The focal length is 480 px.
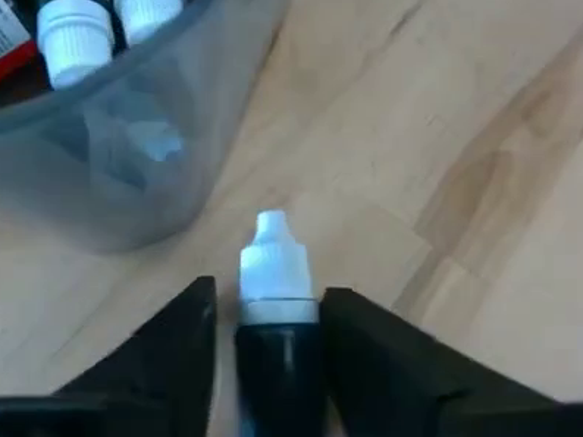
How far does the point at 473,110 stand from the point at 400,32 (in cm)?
3.2

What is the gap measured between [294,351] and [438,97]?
0.088 metres

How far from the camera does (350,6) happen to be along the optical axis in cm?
14.9

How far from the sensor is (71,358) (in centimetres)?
10.7

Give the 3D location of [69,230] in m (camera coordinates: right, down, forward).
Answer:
(-0.055, 0.003, 0.111)

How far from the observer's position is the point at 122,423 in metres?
0.035

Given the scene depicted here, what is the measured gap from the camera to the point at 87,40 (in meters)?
0.111

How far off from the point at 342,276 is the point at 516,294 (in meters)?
0.045

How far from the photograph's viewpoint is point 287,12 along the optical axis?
0.144 m

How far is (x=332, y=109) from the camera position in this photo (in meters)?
0.137

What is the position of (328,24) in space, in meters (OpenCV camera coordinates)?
(0.011, -0.059, 0.145)

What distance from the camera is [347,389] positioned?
3.58 inches

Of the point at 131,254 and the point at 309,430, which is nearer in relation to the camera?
the point at 309,430

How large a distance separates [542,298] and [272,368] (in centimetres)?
7.6

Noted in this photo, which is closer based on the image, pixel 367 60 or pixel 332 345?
pixel 332 345

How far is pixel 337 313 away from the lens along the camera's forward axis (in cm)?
9.4

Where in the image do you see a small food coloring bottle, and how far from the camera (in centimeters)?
(278, 346), 9.6 centimeters

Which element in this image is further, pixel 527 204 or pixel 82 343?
pixel 527 204
